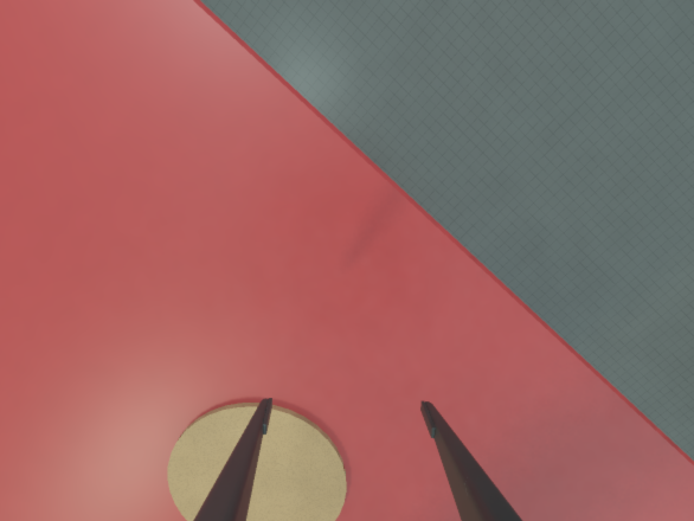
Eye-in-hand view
fingertip advance needed to reach the coaster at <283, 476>:
4.7 cm
fingers-to-coaster vertical offset, gripper frame:
down 7.6 cm
claw tip to the surface at <615, 490> distance:
18.0 cm
forward reach from fingertips to the surface at <155, 328>:
5.0 cm
left or right from the fingertips to the coaster:
left
the surface at <155, 328> horizontal side vs hand:
left
